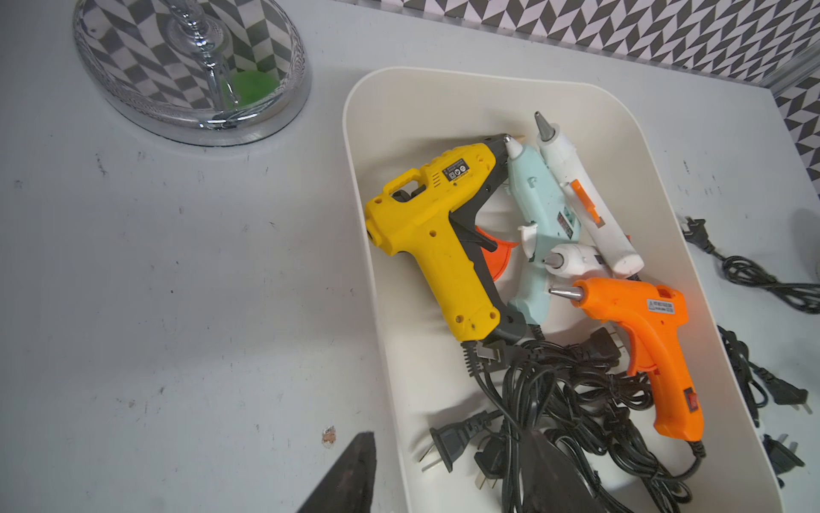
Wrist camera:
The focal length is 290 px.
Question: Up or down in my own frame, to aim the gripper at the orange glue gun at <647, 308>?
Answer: down

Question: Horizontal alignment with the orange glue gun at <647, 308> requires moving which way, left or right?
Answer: right

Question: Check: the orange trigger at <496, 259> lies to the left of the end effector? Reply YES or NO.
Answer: NO

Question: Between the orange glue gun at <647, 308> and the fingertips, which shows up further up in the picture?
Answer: the orange glue gun at <647, 308>

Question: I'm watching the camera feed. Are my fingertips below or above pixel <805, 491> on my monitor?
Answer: above

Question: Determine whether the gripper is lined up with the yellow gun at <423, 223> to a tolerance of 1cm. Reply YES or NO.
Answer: NO

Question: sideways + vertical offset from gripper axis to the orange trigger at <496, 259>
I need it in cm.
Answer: 6.7cm to the right, 2.2cm down

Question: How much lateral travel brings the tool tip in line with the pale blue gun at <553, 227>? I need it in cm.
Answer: 11.3cm to the right

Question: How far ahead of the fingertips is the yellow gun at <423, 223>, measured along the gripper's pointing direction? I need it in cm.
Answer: around 13.1cm

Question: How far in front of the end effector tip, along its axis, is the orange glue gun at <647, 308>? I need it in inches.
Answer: around 4.8in

